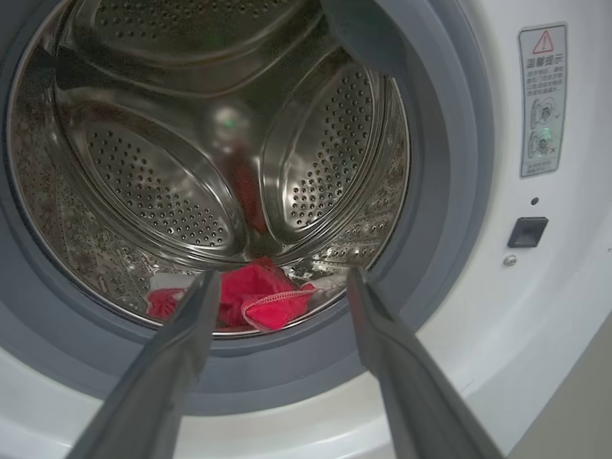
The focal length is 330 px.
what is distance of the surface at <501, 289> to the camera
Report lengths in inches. It's 9.4 in away.
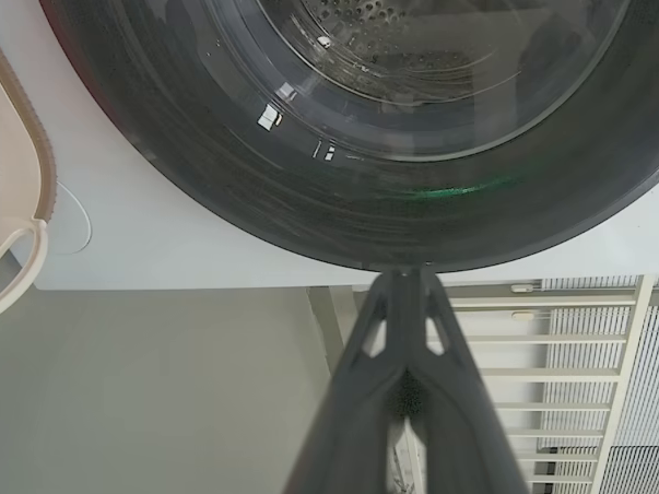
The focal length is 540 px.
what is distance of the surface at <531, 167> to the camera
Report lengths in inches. It's 16.6 in away.
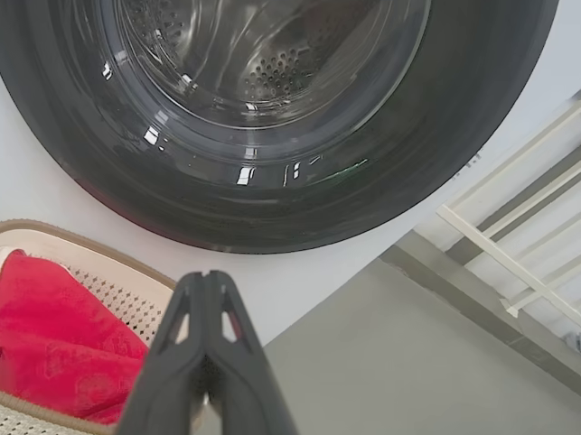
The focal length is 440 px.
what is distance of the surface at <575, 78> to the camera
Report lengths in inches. It's 17.6 in away.
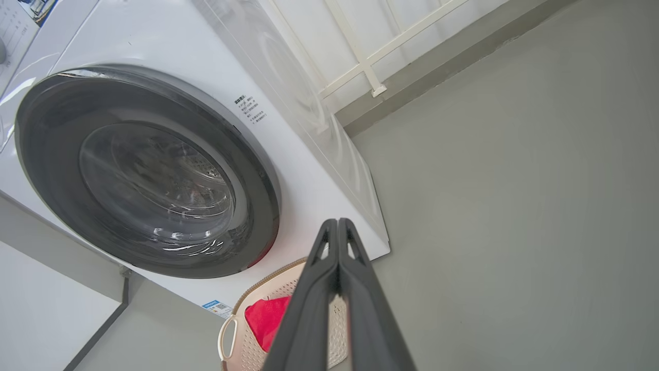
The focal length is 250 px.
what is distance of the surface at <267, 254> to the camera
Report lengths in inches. It's 24.5 in away.
